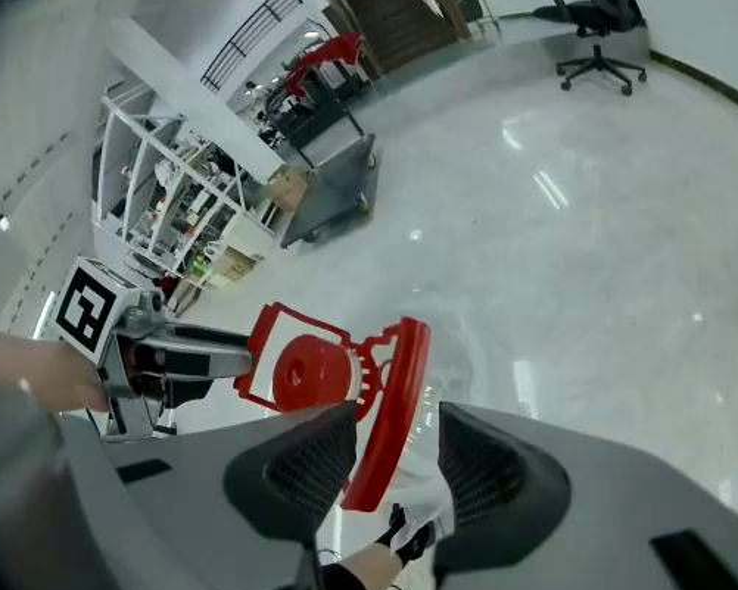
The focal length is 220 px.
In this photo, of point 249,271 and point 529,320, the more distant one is point 249,271.
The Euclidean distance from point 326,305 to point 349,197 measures 0.554 m.
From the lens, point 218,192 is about 1.671 m away.
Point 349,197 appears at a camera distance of 1.089 m.
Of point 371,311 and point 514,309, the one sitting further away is point 371,311.
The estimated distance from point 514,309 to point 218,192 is 2.251 m.
